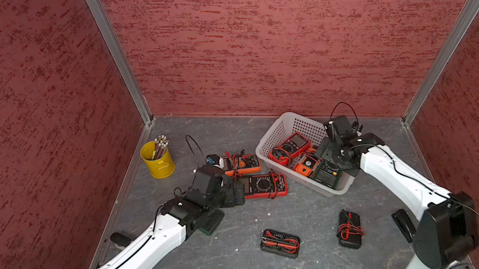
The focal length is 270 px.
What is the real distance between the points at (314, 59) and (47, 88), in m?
0.835
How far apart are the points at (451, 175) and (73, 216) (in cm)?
125.9
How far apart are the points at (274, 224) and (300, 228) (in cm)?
8.8
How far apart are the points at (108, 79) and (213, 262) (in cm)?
73.0
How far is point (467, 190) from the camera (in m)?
0.908
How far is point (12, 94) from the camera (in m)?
0.602
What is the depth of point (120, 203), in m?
1.012
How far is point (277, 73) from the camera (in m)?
1.087
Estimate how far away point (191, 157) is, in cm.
109.5
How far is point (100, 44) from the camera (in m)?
0.934
